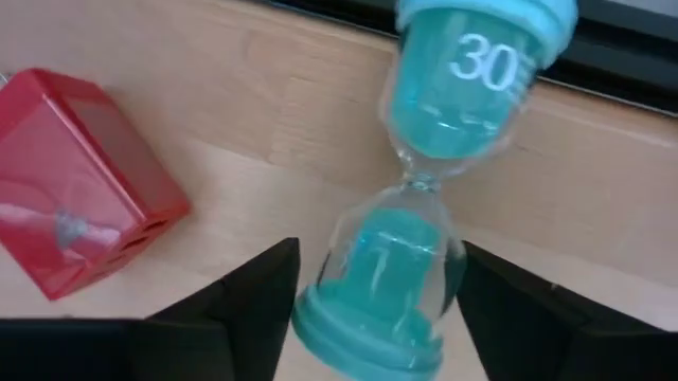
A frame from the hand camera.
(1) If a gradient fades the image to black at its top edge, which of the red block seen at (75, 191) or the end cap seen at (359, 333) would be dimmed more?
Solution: The red block
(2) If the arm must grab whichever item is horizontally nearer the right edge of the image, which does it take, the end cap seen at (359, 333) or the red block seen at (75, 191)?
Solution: The end cap
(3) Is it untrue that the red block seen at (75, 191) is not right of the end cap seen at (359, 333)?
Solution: No
